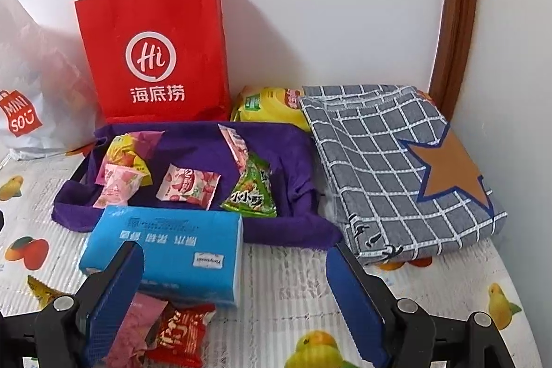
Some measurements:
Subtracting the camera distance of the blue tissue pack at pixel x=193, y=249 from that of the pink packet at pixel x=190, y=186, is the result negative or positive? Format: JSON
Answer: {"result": "positive"}
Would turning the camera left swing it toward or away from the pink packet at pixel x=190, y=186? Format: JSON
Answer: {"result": "toward"}
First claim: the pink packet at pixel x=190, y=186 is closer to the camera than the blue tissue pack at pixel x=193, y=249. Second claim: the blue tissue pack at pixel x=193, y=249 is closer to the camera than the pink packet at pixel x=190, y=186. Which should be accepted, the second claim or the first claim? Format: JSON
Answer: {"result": "the second claim"}
